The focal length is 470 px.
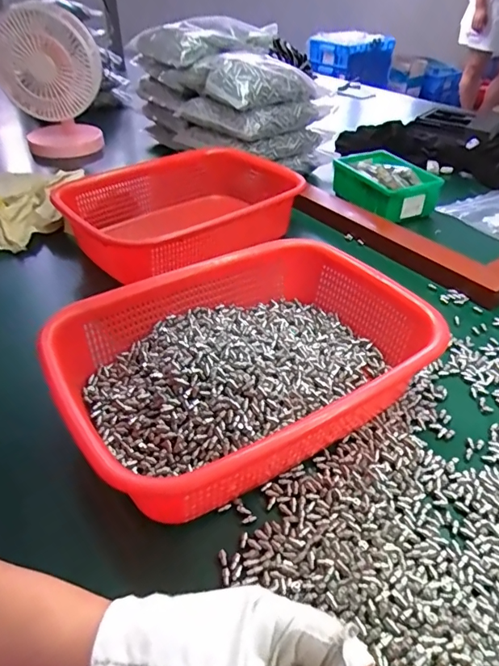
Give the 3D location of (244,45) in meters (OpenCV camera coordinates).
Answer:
(-0.009, -0.480, 0.784)

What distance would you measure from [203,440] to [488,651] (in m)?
0.205

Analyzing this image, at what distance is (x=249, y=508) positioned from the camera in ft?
1.068

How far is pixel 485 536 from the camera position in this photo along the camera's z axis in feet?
1.003

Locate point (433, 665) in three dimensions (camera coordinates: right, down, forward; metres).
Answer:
(0.095, 0.172, 0.242)

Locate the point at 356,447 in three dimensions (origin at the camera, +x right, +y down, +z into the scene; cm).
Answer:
(8.2, 8.7, 35.9)

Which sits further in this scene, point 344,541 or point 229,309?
point 229,309

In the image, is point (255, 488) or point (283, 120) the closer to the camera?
point (255, 488)

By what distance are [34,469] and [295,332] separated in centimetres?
29.2

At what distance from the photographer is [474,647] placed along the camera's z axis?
251 mm

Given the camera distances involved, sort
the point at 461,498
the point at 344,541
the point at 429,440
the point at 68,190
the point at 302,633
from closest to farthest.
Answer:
1. the point at 302,633
2. the point at 344,541
3. the point at 461,498
4. the point at 429,440
5. the point at 68,190

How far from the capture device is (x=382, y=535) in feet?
0.984

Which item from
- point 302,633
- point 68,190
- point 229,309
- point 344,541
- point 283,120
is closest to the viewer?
point 302,633

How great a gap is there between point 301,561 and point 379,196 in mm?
527

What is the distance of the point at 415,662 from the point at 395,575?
1.75 inches

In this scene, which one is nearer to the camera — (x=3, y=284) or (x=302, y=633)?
(x=302, y=633)

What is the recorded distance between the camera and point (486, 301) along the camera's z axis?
1.688 feet

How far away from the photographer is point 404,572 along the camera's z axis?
11.10 inches

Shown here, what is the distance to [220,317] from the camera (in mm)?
438

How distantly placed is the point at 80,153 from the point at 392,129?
592 millimetres

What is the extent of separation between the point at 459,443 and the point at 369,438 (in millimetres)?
71

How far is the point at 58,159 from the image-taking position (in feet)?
3.022

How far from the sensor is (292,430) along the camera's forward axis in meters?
0.285
